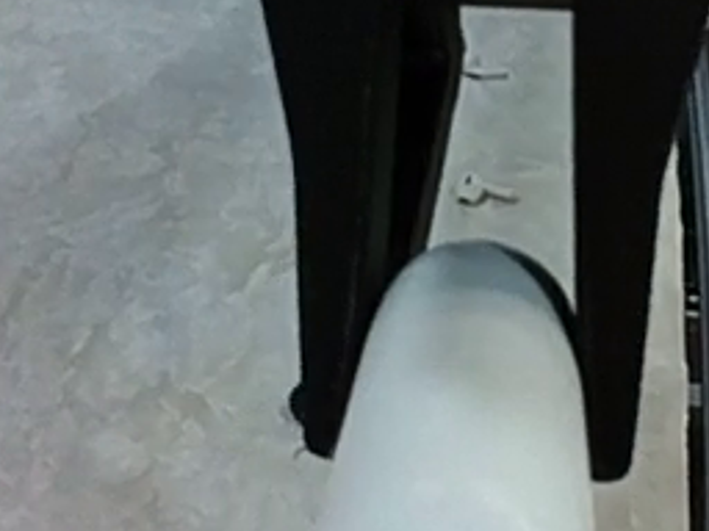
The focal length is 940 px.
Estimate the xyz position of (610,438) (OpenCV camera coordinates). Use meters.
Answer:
(0.027, 0.019, 0.099)

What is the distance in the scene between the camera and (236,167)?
52.4cm

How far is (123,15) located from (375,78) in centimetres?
58.2

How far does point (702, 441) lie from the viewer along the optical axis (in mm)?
399

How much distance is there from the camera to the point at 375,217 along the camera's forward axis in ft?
0.338

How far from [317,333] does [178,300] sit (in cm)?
36.1

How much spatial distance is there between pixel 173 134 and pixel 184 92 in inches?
1.63

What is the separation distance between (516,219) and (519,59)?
5.88 inches

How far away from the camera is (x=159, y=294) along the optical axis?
0.458 m

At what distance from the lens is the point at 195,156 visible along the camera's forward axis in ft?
1.734

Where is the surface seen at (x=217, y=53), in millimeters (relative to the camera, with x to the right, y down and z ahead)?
(-90, -136, 598)

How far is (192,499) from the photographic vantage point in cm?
38.3

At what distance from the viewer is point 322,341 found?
10.5 cm

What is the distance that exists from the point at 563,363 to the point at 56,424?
0.354 meters

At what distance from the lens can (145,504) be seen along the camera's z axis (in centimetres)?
38.1

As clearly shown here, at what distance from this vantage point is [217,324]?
0.446m

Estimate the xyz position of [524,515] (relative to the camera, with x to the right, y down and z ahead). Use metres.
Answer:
(0.014, 0.021, 0.076)
